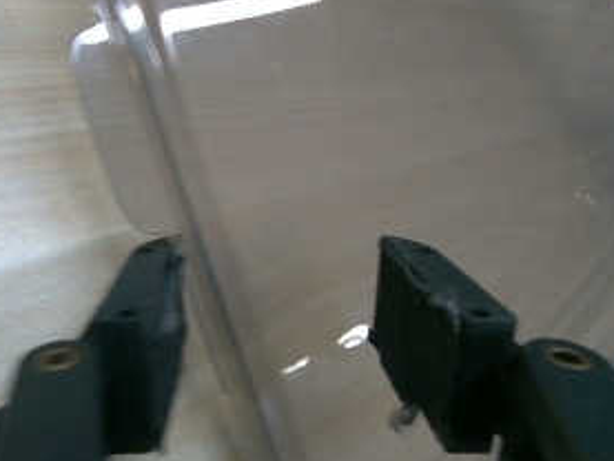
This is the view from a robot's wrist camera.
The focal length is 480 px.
Comparing how far point <572, 411> and point <289, 346> are from the camera, the farther is point <289, 346>.
The distance between the lens and point <566, 220> is 26.9 centimeters.
The real-world distance between point <566, 220> and point <364, 280> is approximately 16.3 centimeters.
Point <586, 382> and point <131, 391> are 6.0 centimeters apart.
